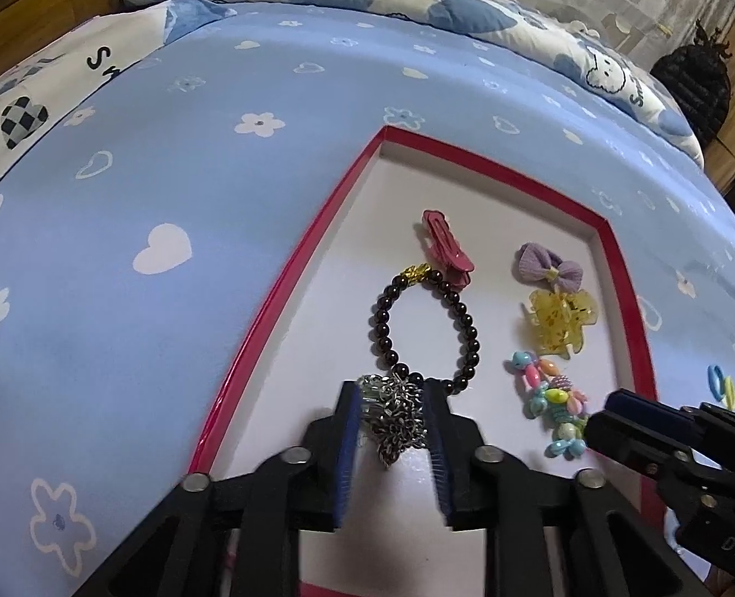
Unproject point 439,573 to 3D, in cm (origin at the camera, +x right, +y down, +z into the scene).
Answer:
(2.7, 11.1, 10.2)

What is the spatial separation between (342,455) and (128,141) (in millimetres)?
309

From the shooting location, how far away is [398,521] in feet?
0.374

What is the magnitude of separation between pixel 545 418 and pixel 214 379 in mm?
163

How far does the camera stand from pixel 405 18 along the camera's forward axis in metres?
0.602

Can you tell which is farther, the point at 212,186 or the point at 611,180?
the point at 611,180

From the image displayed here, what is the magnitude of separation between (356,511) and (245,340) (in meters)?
0.079

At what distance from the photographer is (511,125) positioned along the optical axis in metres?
0.352

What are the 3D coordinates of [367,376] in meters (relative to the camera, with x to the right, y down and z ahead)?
(0.000, 0.034, 0.147)

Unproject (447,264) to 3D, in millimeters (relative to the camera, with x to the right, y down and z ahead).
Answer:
(46, -19, 189)

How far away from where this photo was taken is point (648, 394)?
5.69 inches

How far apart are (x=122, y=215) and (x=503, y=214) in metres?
0.278

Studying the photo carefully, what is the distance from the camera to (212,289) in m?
0.161

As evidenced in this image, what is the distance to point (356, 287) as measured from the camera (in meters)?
0.179

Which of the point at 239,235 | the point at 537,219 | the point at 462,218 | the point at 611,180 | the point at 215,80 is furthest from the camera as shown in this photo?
the point at 611,180

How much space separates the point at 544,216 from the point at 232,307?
0.818 feet

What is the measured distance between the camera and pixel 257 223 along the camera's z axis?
0.192 metres

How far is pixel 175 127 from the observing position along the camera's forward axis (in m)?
0.239

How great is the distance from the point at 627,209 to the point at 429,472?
0.392 meters

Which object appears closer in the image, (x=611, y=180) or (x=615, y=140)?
(x=611, y=180)

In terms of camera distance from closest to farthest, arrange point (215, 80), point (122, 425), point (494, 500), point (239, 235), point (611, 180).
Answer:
point (494, 500) → point (122, 425) → point (239, 235) → point (215, 80) → point (611, 180)

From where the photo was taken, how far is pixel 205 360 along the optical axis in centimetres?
13.9

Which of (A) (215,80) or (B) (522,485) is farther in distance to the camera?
(A) (215,80)
